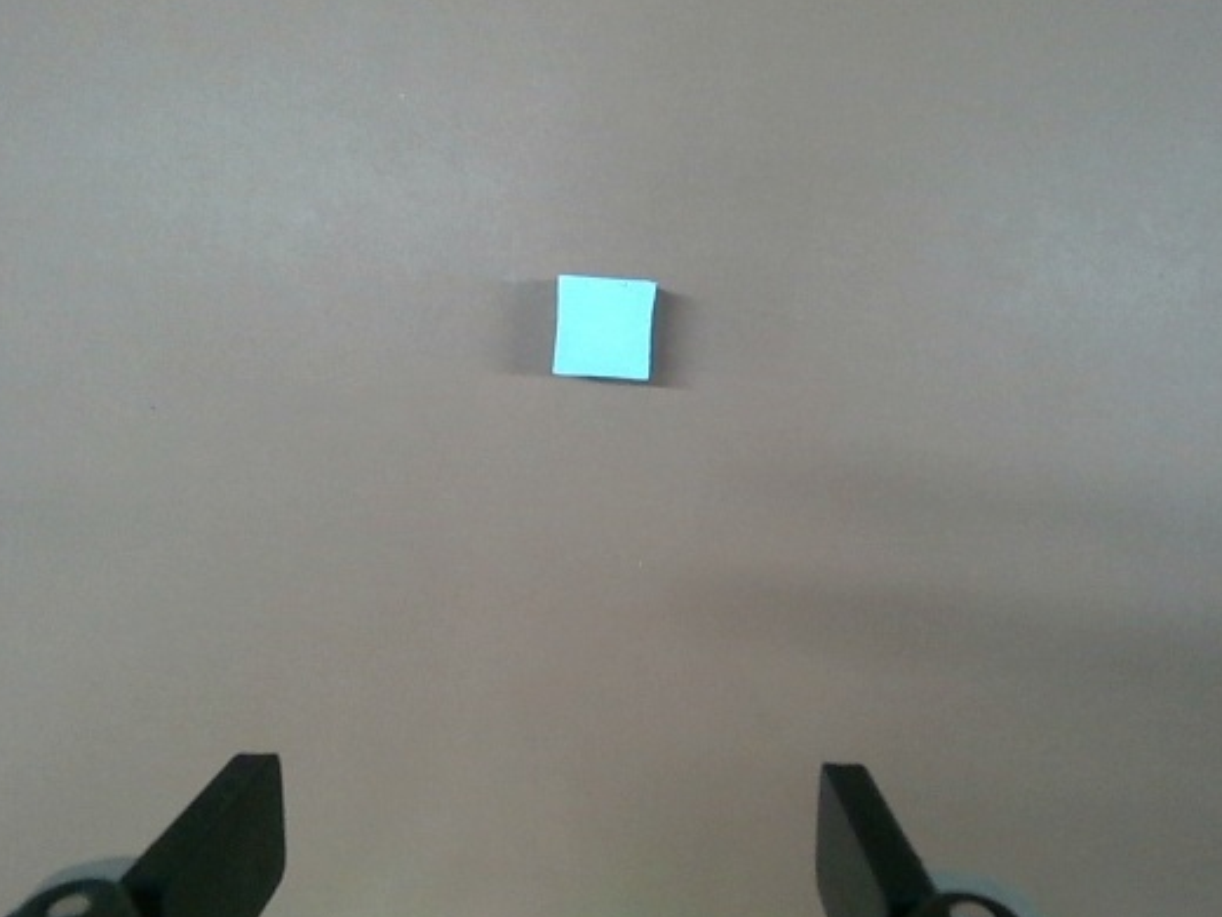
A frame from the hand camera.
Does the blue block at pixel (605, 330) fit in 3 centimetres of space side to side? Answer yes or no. no
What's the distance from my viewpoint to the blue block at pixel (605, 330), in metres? 0.551 metres
